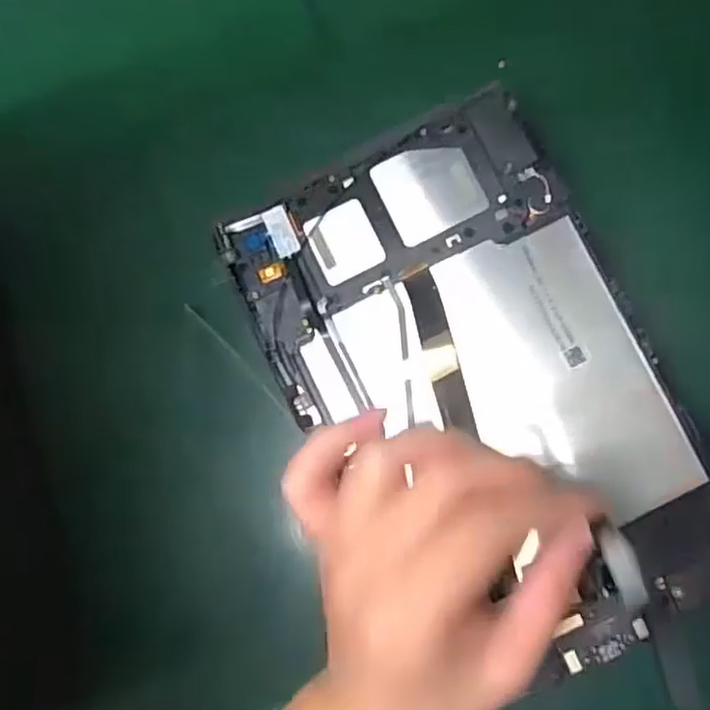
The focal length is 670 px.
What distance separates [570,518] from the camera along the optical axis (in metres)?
0.198

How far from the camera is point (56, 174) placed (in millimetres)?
413

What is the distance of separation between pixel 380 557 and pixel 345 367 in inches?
4.50

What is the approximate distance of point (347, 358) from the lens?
0.299m

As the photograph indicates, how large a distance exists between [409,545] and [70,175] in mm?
318

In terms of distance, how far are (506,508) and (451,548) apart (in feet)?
0.066

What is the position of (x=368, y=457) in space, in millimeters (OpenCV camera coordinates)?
(8, 32, 213)

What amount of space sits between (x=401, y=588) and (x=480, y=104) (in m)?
0.214

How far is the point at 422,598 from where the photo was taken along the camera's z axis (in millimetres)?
189

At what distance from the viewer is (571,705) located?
0.279 meters

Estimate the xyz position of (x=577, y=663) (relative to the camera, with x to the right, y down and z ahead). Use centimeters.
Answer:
(9.2, 12.4, 24.8)

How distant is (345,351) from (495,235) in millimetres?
82

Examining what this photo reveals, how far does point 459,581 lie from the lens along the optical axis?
188 millimetres

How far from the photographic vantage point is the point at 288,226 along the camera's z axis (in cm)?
31.3

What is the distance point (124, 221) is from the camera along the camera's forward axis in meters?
0.448

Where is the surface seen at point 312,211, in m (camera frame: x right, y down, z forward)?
(-0.012, -0.063, 0.313)

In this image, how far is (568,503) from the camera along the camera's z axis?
20.0 centimetres
